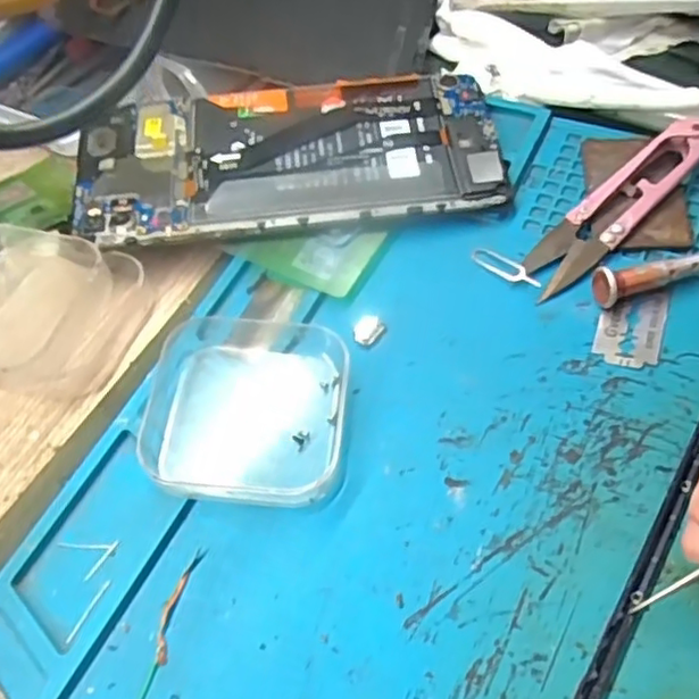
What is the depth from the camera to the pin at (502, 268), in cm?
26.1
